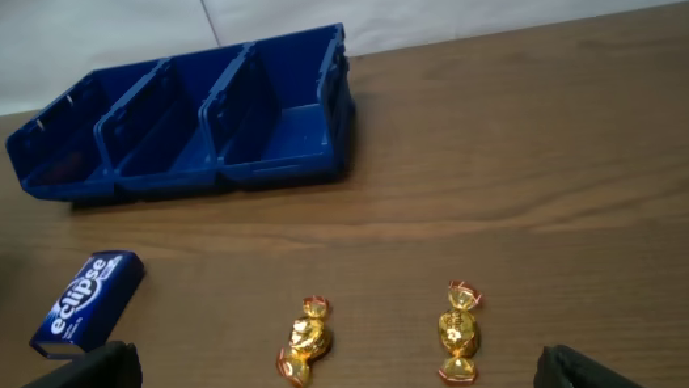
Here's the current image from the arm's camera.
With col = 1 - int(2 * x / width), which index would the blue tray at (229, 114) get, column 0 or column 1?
Column 1
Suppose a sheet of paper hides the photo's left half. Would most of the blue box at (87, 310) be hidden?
Yes
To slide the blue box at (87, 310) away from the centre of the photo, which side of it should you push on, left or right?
Right
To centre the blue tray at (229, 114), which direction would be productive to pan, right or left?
Left
